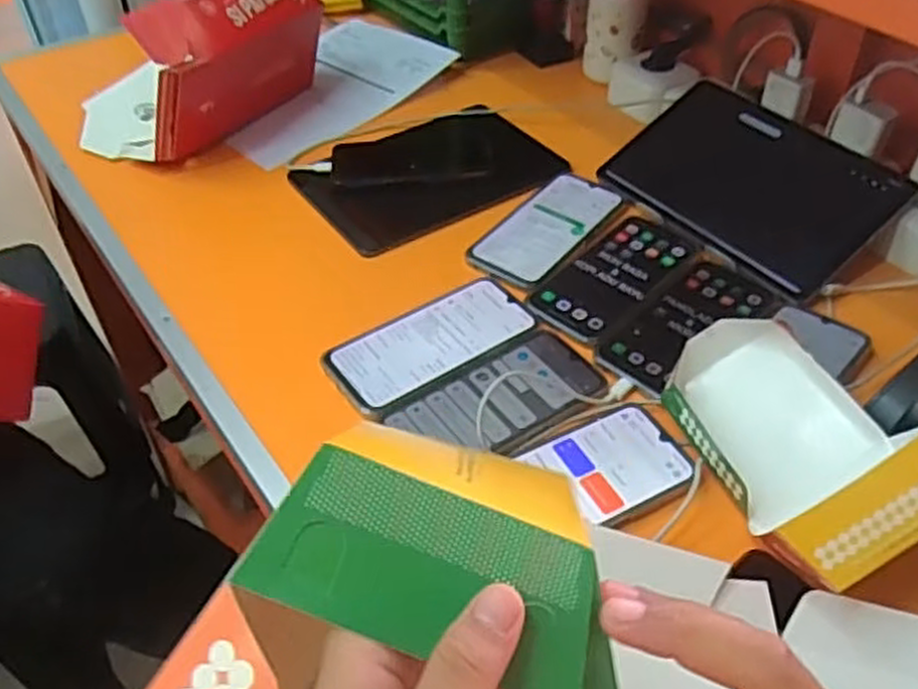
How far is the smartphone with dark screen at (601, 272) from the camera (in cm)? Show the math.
Edge pixels: (551, 324), (669, 228)
Real size across the view ~ 13.6 cm
Apparent size = sqrt((669 - 551)**2 + (324 - 228)**2) = 152 px
Focal length ~ 810 px
Distance from the camera = focal length * real size / apparent size = 810 * 13.6 / 152 = 72.5 cm
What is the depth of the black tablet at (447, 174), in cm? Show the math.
Edge pixels: (287, 177), (571, 167)
Real size across the view ~ 29.1 cm
Apparent size = sqrt((571 - 287)**2 + (177 - 167)**2) = 284 px
Distance from the camera = focal length * real size / apparent size = 810 * 29.1 / 284 = 83.0 cm
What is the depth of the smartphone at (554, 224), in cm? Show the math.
Edge pixels: (492, 274), (598, 184)
Real size across the view ~ 13.3 cm
Apparent size = sqrt((598 - 492)**2 + (274 - 184)**2) = 139 px
Distance from the camera = focal length * real size / apparent size = 810 * 13.3 / 139 = 77.5 cm
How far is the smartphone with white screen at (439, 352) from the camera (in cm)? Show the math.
Edge pixels: (341, 387), (511, 296)
Real size across the view ~ 15.8 cm
Apparent size = sqrt((511 - 341)**2 + (387 - 296)**2) = 193 px
Distance from the camera = focal length * real size / apparent size = 810 * 15.8 / 193 = 66.3 cm
